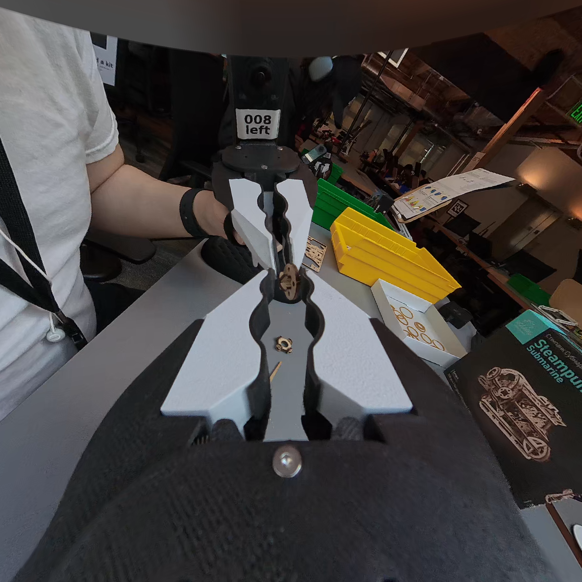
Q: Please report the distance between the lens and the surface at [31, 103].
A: 16.9 centimetres
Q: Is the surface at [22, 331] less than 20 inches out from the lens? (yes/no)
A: Yes
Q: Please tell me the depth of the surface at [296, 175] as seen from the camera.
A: 22.1 centimetres
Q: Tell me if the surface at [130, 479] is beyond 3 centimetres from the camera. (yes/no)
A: Yes
